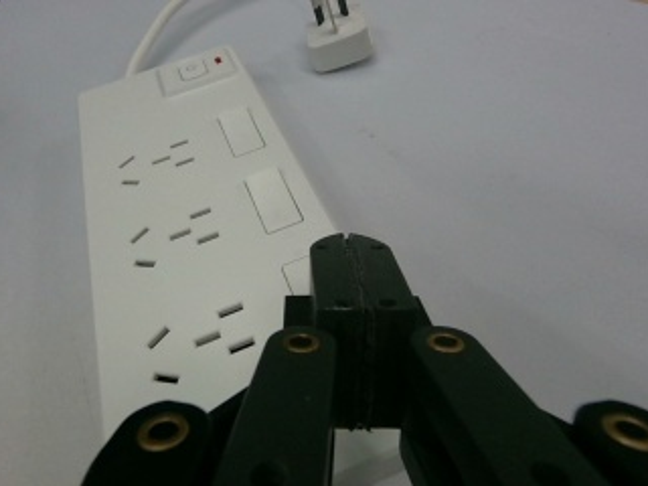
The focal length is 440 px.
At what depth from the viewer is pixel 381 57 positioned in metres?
0.251

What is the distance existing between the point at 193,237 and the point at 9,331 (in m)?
0.087

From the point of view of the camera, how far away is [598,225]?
168 millimetres

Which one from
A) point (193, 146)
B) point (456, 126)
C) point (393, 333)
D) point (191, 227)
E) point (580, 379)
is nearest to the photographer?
point (393, 333)

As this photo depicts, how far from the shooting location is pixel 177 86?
20.8cm

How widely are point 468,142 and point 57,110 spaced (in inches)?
9.26

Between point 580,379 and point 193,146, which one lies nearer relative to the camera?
point 580,379

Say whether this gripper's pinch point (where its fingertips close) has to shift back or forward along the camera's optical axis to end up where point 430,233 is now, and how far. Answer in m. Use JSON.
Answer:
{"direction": "forward", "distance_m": 0.061}

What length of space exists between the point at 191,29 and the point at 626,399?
1.026 feet

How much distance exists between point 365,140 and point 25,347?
0.167 m

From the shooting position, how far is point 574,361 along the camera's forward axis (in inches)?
5.46

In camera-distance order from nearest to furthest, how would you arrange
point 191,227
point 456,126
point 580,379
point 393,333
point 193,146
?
point 393,333 < point 580,379 < point 191,227 < point 193,146 < point 456,126

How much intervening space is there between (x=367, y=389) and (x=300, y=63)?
0.224 m

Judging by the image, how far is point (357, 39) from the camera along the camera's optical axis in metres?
0.233

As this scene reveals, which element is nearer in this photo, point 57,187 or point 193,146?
point 193,146

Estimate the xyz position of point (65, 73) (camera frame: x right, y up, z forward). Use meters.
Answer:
(-0.171, 0.112, 0.283)

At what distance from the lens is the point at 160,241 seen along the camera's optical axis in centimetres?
15.4

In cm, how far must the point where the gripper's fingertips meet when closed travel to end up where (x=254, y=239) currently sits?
4.7

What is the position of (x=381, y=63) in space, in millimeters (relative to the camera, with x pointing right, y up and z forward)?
(32, 100, 247)

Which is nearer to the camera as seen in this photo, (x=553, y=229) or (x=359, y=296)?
(x=359, y=296)

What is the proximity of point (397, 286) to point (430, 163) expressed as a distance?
12.8 cm

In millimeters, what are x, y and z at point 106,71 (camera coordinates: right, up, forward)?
(-141, 111, 278)

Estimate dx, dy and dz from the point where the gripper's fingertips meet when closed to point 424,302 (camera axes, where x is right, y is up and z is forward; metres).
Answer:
(0.031, -0.014, 0.043)

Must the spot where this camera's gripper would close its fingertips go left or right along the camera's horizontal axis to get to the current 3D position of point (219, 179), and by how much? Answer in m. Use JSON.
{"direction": "left", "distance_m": 0.045}

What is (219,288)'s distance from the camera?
139mm

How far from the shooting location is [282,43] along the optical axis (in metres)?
0.272

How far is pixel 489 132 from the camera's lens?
204mm
